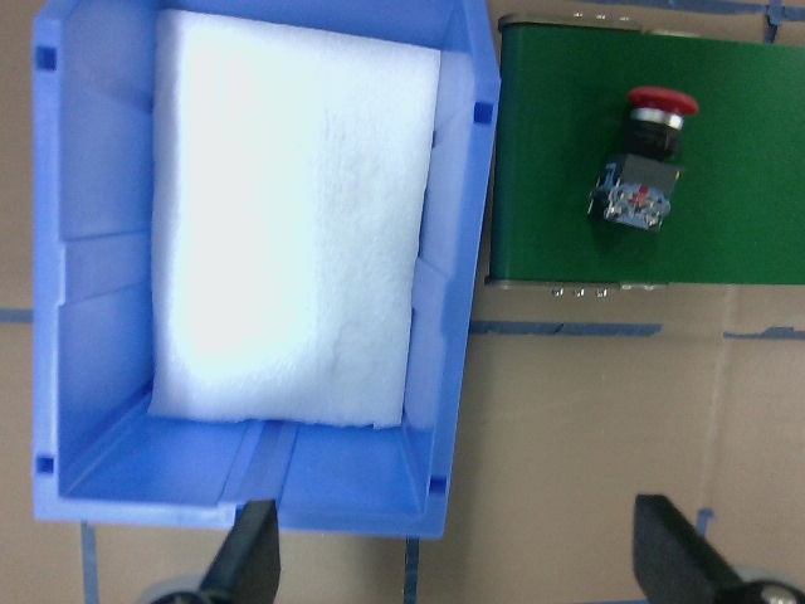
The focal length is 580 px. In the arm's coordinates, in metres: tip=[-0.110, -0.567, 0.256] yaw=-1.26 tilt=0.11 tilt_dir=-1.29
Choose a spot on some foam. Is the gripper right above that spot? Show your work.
Foam: pixel (294, 131)
Going straight down, the gripper lands at: (388, 352)
Offset right in the image ≈ -0.055 m
Offset up in the image ≈ 0.140 m
Image right, in the arm's axes = (cos(yaw), sin(yaw)) = (cos(-1.26), sin(-1.26)) = (0.306, -0.952)
Image up, in the arm's axes = (-sin(yaw), cos(yaw)) = (0.952, 0.306)
Move = offset right × image right + offset up × image up = -0.055 × (0.306, -0.952) + 0.140 × (0.952, 0.306) = (0.116, 0.095) m
Target = tip + move = (-0.110, -0.567) + (0.116, 0.095) = (0.006, -0.472) m
Length of the move = √(0.116² + 0.095²) = 0.150 m
Lined up (within 0.02 m)? 0.150 ≥ 0.02, so no
